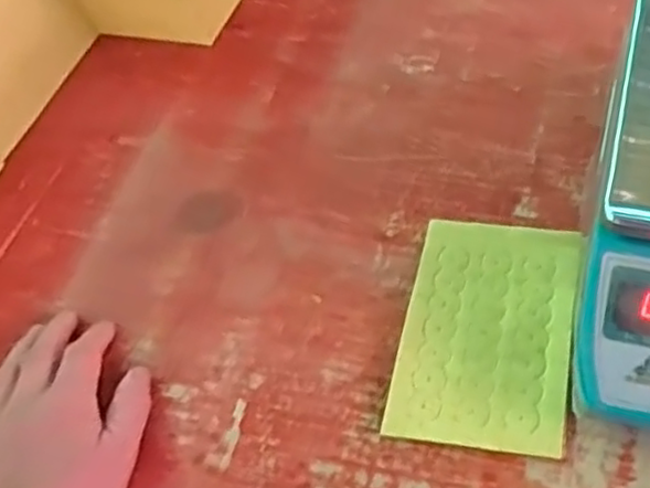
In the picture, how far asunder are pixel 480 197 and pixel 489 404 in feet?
0.54

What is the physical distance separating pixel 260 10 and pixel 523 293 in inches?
15.97

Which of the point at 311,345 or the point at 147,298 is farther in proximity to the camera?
the point at 147,298

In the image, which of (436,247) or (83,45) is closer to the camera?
(436,247)

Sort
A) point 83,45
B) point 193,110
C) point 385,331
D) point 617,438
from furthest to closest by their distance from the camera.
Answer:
point 83,45
point 193,110
point 385,331
point 617,438

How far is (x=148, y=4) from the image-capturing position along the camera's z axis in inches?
26.83

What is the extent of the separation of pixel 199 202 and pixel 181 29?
0.616 ft

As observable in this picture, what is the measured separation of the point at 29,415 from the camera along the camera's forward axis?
495 mm

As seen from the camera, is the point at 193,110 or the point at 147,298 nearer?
the point at 147,298

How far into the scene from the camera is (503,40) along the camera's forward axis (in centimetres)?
63.4

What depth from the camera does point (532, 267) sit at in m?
0.50

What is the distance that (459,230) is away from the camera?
52.8cm

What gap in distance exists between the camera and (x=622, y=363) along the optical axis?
0.40 metres

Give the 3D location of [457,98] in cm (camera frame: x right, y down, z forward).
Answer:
(11.3, -12.3, 60.3)

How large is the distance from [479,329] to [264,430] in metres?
0.15

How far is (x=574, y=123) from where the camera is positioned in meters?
0.56

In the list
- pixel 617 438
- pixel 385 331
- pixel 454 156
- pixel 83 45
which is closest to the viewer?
pixel 617 438

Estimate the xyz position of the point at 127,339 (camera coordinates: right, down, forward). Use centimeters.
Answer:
(-12.9, 6.3, 55.3)

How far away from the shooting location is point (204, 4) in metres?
0.68

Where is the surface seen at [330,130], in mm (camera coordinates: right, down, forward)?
(7, -96, 621)

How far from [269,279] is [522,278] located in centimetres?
18.3

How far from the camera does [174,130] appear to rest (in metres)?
0.66

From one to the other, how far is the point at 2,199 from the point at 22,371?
19.6 cm
